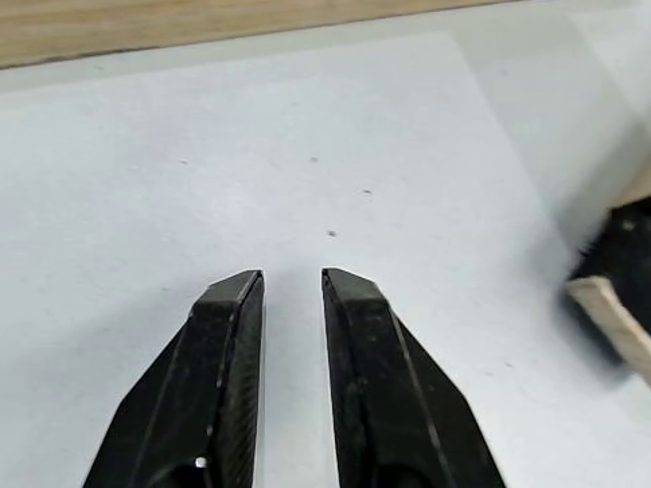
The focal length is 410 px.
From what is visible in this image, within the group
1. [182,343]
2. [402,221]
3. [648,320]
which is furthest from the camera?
[402,221]

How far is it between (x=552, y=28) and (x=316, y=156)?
0.098 m

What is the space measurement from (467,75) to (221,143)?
0.274 feet

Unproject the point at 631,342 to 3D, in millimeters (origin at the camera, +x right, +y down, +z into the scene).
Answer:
(68, 22, 95)

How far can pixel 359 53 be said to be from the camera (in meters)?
0.138

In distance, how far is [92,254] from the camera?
10.6 centimetres

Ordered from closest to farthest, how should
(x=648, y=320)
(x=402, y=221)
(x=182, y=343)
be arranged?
(x=182, y=343), (x=648, y=320), (x=402, y=221)

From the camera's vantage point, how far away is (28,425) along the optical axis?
0.297 feet

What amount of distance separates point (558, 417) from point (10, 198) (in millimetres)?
156

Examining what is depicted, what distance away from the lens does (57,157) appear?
114 mm

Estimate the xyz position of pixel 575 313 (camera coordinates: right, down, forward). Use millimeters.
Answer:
(67, 19, 114)

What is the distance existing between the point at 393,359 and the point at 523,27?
0.452 feet

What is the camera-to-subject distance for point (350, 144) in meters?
0.127

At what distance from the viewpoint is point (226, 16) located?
12.6 cm

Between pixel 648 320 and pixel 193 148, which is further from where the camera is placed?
pixel 193 148

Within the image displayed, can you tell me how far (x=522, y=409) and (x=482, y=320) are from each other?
2.3 centimetres

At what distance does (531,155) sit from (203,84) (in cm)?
10.4

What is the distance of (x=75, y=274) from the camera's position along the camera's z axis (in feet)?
0.341

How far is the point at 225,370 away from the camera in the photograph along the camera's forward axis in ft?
0.205

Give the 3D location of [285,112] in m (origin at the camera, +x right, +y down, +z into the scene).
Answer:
(-0.013, -0.041, 0.128)

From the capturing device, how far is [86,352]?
97 millimetres

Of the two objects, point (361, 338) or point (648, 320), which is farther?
point (648, 320)
